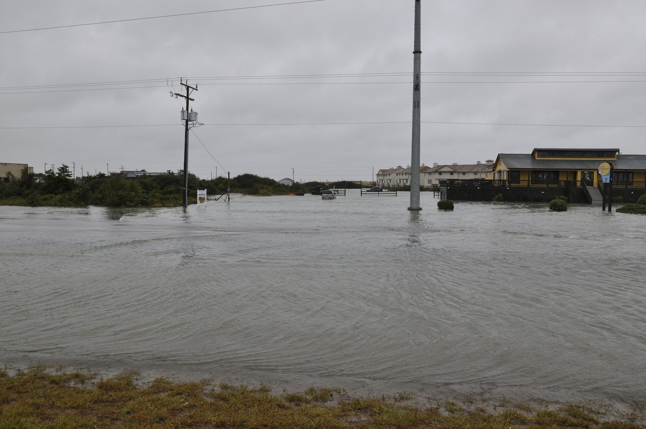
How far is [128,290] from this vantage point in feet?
24.9

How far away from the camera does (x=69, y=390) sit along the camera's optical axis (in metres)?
3.79

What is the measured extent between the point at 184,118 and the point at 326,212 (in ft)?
41.7

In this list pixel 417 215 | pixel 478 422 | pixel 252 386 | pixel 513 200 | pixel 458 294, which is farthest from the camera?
pixel 513 200

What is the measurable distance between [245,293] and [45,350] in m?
3.08

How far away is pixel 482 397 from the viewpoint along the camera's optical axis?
12.6 ft

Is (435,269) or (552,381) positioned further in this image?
(435,269)

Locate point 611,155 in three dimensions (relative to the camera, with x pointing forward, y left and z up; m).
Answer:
(53.38, -33.75, 6.90)

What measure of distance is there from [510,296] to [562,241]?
8.20 meters

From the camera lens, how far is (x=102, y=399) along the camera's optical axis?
3.61m

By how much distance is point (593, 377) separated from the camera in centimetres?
423

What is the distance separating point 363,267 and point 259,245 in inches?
178

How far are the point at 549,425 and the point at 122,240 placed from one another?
1340 centimetres

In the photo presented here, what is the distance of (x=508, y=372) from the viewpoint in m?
4.34

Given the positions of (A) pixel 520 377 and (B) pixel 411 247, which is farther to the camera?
(B) pixel 411 247

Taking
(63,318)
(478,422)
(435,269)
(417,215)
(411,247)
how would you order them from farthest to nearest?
(417,215), (411,247), (435,269), (63,318), (478,422)

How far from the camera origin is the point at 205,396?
3.79 metres

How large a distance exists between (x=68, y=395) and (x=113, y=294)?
3.89 meters

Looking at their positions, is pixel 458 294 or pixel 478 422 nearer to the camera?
pixel 478 422

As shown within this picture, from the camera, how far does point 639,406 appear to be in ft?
12.1

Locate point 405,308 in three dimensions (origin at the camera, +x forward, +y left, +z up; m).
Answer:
(6.57, -1.19, -1.36)

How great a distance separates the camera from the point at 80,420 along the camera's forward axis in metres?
3.25

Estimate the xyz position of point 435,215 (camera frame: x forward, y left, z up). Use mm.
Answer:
(26031, -6403, -50)
